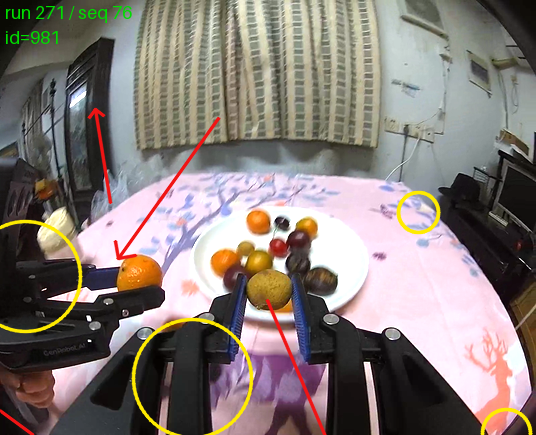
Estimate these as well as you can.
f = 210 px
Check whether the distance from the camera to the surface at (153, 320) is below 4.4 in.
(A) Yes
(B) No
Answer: B
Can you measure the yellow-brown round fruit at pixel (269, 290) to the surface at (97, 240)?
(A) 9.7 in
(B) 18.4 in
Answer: B
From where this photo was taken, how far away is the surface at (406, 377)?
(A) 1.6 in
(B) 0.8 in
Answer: A
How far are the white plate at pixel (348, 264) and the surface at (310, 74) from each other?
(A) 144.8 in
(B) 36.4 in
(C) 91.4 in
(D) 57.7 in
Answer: B
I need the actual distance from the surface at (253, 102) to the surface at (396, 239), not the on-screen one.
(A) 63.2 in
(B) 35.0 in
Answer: B
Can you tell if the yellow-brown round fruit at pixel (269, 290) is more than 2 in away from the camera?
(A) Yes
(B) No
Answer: A
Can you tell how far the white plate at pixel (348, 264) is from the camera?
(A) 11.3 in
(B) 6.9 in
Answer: A
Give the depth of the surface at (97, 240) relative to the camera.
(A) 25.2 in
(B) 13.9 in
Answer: B
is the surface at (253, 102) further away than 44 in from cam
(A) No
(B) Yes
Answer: A
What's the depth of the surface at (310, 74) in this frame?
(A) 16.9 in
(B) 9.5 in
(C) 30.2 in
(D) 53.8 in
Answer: C
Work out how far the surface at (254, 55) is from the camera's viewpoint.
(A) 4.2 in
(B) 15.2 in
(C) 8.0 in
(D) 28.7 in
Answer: D
